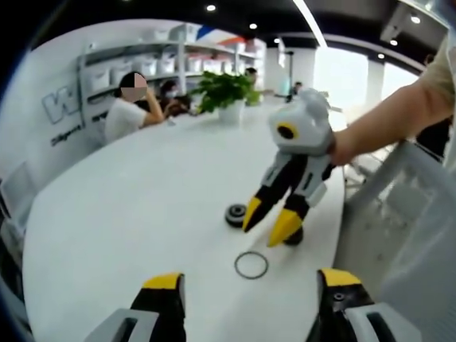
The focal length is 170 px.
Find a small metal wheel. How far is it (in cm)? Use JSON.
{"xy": [235, 214], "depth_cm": 26.8}
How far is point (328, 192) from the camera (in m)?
0.350
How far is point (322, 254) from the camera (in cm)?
22.6
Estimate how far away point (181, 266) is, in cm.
21.2
